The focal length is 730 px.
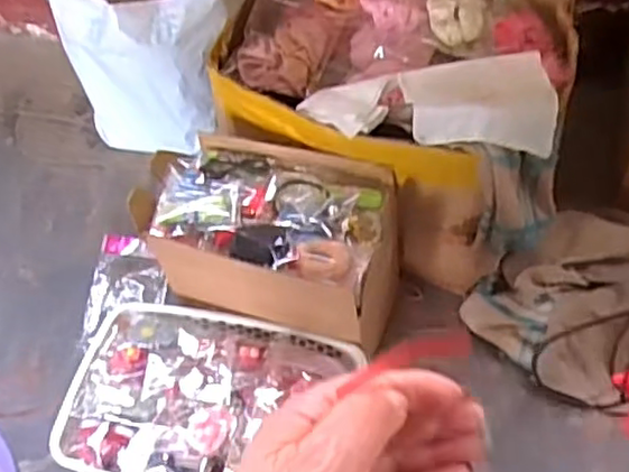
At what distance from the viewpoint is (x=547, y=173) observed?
30.12 inches

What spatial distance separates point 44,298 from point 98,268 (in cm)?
7.8

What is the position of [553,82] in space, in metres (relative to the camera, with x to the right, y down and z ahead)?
(0.242, -0.156, 0.748)

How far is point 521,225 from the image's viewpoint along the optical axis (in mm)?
771

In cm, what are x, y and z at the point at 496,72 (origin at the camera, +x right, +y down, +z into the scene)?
(18.6, -16.8, 75.4)

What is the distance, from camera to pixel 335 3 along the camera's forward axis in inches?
34.72

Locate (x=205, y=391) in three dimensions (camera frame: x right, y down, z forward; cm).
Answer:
(-11.2, 16.0, 75.5)

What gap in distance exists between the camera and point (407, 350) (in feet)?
2.975

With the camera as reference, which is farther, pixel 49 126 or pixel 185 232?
pixel 49 126

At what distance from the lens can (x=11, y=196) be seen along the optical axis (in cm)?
106.4

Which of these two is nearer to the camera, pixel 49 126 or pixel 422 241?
pixel 422 241

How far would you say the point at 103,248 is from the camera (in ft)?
3.155

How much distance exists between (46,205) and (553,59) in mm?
711

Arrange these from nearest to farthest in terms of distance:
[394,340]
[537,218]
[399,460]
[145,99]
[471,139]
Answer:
[399,460] < [471,139] < [537,218] < [394,340] < [145,99]

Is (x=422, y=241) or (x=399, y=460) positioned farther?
(x=422, y=241)

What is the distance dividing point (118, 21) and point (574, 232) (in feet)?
2.013

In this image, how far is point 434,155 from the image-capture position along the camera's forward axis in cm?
71.2

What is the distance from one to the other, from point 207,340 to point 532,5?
21.71 inches

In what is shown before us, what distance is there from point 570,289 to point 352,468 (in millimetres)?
662

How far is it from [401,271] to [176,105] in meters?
0.383

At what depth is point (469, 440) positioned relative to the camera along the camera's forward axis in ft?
1.052

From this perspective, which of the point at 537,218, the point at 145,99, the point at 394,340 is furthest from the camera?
the point at 145,99

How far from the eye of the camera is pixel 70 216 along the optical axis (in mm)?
1034
